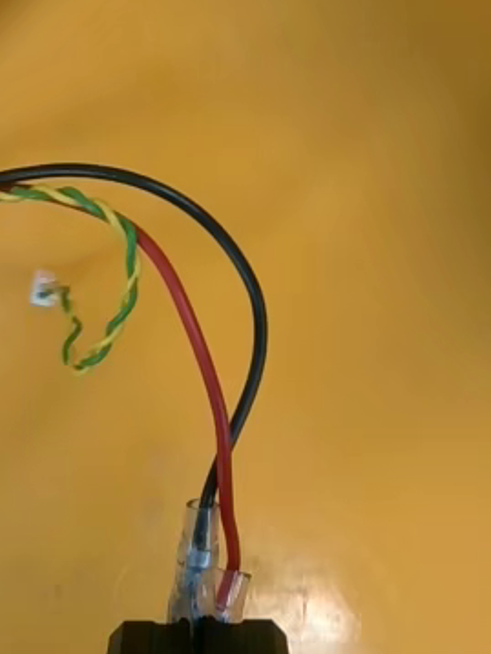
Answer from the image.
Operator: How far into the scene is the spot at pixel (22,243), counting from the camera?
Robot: Somewhere near 15.3 centimeters.
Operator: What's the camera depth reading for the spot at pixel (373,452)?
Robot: Somewhere near 17.6 centimeters.
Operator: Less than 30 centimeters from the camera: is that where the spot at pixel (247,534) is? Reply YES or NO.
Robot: YES
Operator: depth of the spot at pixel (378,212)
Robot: Depth: 15.7 centimeters.
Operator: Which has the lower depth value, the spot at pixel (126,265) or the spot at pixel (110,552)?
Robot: The spot at pixel (126,265) is the nearer one.
